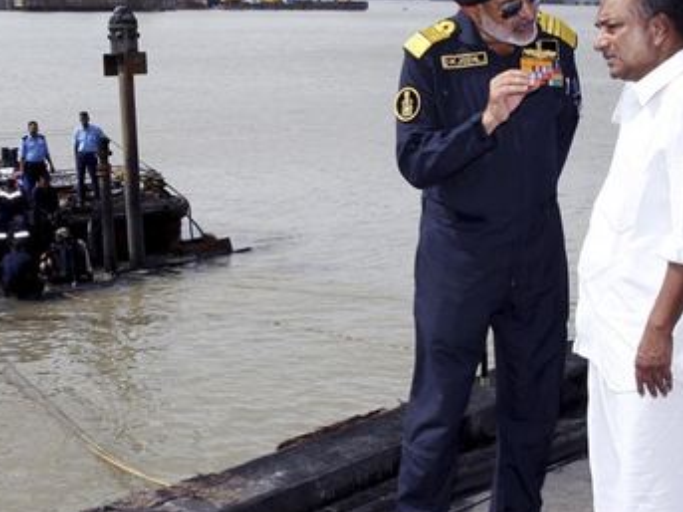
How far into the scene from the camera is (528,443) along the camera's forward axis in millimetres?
3715

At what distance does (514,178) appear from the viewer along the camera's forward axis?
3482 millimetres

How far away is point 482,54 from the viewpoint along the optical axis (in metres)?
3.51

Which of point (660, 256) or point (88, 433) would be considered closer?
point (660, 256)

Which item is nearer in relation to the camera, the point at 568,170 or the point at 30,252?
the point at 30,252

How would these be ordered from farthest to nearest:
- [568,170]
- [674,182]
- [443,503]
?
[568,170]
[443,503]
[674,182]

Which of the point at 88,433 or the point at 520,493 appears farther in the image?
the point at 88,433

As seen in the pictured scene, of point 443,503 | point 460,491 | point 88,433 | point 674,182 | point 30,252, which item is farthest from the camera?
point 30,252

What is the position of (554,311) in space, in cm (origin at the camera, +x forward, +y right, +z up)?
(364, 64, -17)

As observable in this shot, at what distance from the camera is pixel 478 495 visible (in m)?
4.30

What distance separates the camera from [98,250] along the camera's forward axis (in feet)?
60.8

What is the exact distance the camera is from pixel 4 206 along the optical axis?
682 inches

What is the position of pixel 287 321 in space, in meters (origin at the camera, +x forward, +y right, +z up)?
(15.69, -0.71, -0.86)

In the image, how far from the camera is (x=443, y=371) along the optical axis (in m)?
3.53

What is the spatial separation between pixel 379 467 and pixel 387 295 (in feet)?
43.2

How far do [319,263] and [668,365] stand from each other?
16666 millimetres

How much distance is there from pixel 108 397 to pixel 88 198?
7.82m

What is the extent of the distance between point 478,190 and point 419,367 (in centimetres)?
57

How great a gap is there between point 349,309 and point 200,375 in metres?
3.54

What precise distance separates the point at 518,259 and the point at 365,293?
13950 millimetres

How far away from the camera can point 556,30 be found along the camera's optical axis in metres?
3.69

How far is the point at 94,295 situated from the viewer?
17.1 m

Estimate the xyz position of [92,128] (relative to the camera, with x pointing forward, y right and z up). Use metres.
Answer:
(19.31, -4.08, 2.09)
